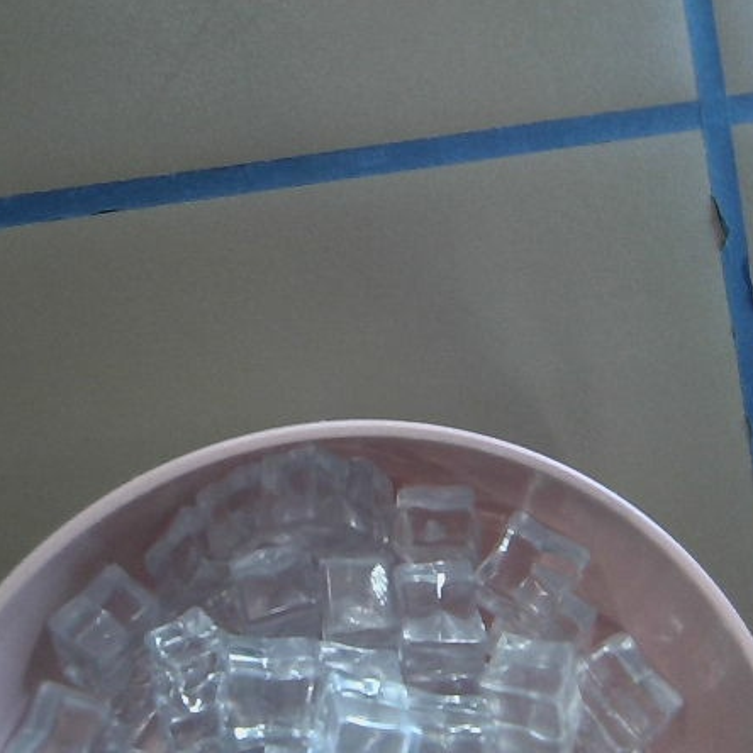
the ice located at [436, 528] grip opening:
2.3 centimeters
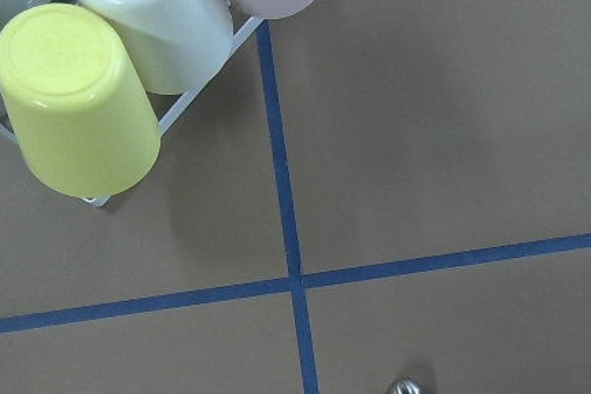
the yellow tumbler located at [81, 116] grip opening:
6.5 centimeters
